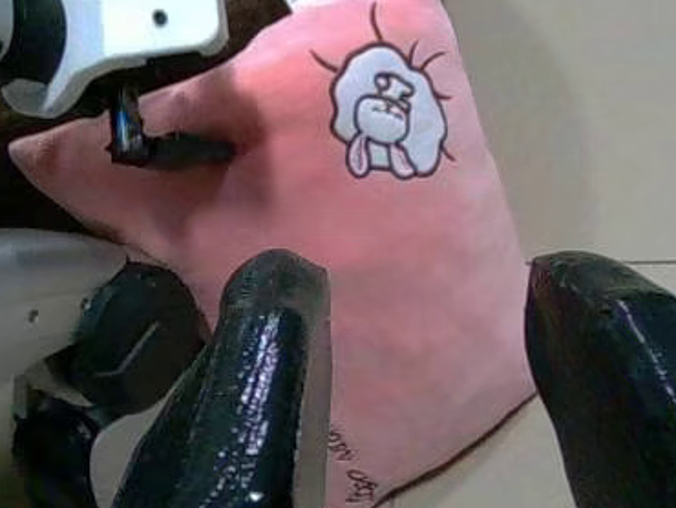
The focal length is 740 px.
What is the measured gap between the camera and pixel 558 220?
0.695m

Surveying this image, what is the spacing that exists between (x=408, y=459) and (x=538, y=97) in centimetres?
43.3

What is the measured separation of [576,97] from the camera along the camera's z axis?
2.551 ft

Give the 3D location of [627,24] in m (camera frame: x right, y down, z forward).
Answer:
(0.329, -0.260, 0.821)

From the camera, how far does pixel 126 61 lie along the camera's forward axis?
30.7cm

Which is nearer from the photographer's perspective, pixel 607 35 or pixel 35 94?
pixel 35 94

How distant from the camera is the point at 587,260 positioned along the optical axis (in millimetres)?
91

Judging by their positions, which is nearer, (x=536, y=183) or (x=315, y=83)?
(x=315, y=83)

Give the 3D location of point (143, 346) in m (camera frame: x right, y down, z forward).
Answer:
(-0.108, 0.051, 0.428)

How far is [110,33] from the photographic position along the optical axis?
0.992ft

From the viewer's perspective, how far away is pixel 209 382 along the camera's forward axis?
68 mm

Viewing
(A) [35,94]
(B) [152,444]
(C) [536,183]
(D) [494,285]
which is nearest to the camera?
(B) [152,444]

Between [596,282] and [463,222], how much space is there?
0.394 metres

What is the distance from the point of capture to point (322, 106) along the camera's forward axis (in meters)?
0.405

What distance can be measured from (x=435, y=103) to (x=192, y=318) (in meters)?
0.195

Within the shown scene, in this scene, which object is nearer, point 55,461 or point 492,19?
point 55,461

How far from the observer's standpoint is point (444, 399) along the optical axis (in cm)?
52.1

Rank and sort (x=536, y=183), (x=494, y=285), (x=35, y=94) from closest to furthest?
1. (x=35, y=94)
2. (x=494, y=285)
3. (x=536, y=183)

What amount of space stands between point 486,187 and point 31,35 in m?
0.288

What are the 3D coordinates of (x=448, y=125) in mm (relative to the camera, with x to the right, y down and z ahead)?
(67, -78, 447)

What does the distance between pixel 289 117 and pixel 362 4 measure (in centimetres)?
8.5

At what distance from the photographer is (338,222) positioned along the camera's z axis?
1.382 ft

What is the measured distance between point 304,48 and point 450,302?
0.607ft
